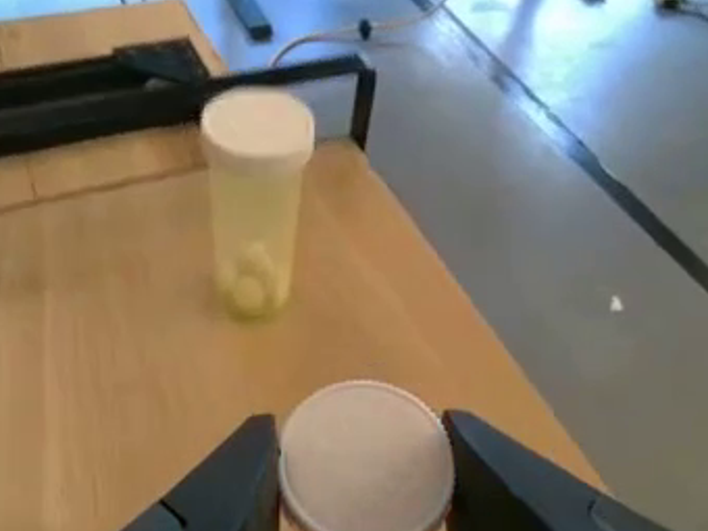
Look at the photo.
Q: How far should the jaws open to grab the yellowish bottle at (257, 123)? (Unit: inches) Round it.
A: 1 inch.
